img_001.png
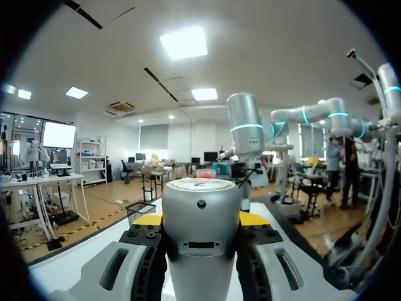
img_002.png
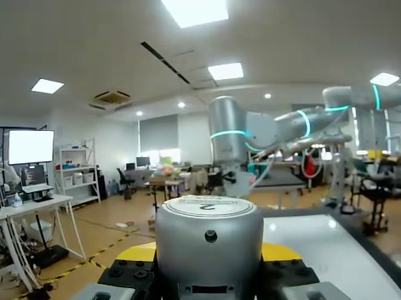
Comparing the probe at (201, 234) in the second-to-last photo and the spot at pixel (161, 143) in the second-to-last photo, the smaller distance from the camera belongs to the probe at (201, 234) in the second-to-last photo.
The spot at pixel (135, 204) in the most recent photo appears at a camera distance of 3.92 metres.
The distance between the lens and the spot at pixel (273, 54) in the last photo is 2.52 metres.
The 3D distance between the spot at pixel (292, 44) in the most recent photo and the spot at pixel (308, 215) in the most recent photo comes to 2.57 metres.
